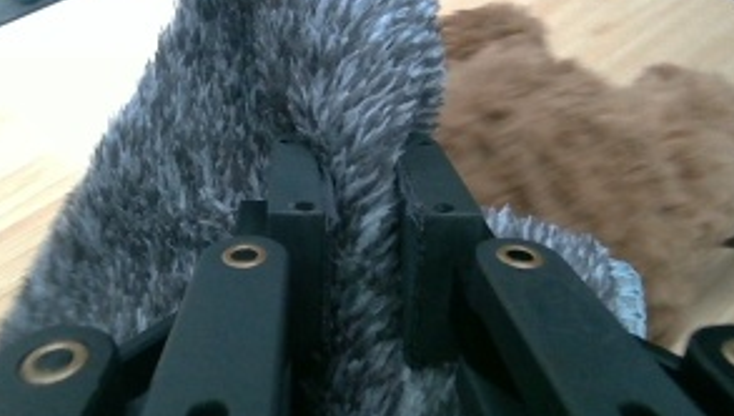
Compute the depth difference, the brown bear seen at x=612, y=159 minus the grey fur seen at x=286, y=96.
~0.080 metres.

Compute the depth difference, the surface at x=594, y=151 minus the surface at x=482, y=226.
~0.100 metres.

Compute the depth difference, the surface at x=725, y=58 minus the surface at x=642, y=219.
~0.200 metres.

